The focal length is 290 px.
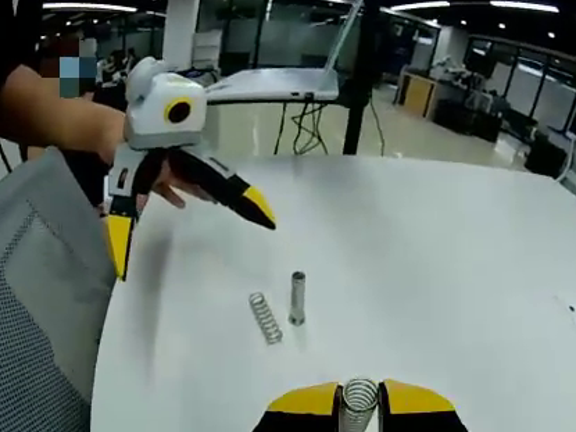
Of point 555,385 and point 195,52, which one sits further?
point 195,52

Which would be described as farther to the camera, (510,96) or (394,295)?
(510,96)

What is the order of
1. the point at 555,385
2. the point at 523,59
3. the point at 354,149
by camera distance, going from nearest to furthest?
the point at 555,385, the point at 354,149, the point at 523,59

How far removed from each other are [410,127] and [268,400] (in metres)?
4.514

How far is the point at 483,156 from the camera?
3387 millimetres

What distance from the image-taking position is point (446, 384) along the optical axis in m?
0.198

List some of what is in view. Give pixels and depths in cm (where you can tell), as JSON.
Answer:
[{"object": "spring", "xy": [361, 406], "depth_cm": 10.0}, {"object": "grey mesh chair", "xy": [6, 346]}]

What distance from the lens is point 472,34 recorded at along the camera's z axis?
443.0 centimetres

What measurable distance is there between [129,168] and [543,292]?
0.521 meters

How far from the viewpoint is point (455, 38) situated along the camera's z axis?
4.623m

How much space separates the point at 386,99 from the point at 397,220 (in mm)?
5354

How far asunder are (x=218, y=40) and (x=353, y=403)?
569.8 centimetres

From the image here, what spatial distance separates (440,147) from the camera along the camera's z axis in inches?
131.94

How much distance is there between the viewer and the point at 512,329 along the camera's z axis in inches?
9.42

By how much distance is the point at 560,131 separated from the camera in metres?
3.064

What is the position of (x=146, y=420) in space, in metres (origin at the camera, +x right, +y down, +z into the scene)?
(-0.125, 0.152, 0.173)

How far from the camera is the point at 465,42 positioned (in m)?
4.614

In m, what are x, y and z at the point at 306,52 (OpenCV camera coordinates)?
(0.173, -2.940, 4.689)
